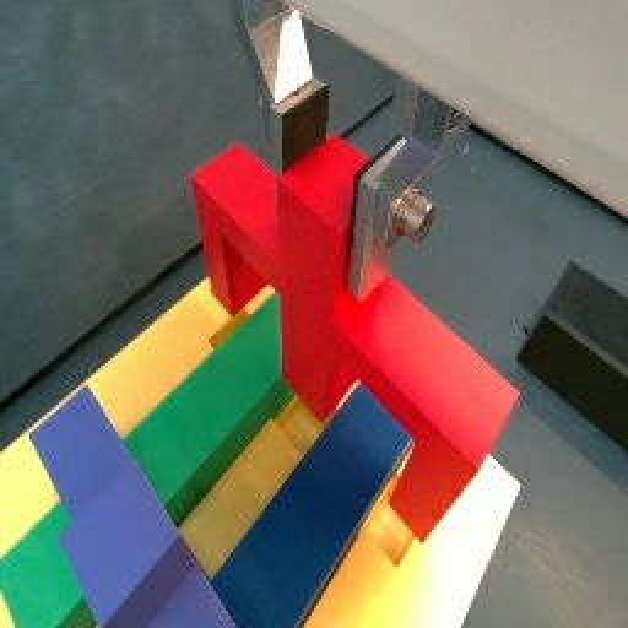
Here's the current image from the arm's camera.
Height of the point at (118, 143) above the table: 77 millimeters
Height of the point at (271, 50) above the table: 218 millimeters
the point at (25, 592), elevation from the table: 82 millimeters
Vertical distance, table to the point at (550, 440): 0 millimeters
